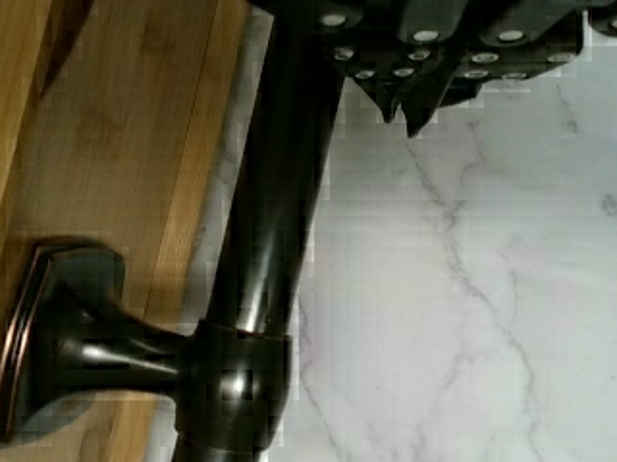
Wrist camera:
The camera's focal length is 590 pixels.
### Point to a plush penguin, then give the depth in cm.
This photo doesn't show any plush penguin.

### Give a pixel on a black bar handle, and its distance along the optical axis in cm.
(272, 239), 12.7 centimetres

### What distance is there between the surface at (579, 347) and the surface at (494, 256) (cm)? Tell me briefly.
Straight line: 4.2 centimetres.

